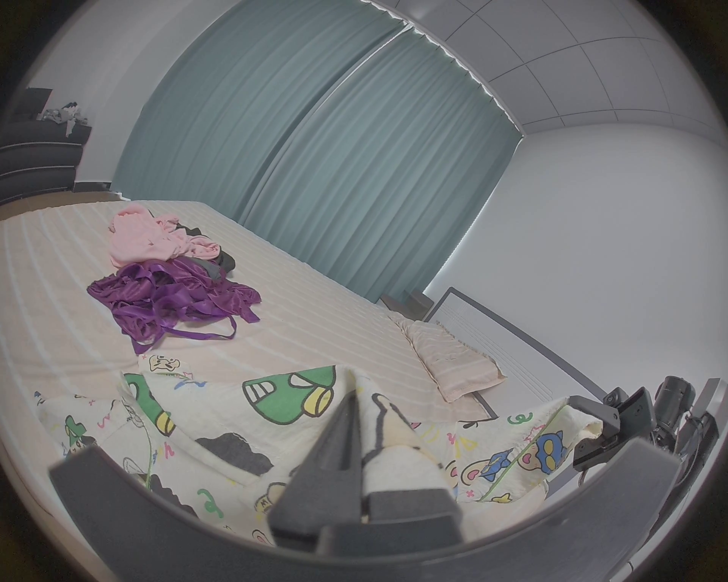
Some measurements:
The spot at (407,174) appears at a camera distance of 5 ft.
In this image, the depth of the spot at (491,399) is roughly 3 ft.
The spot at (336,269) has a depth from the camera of 5 ft.
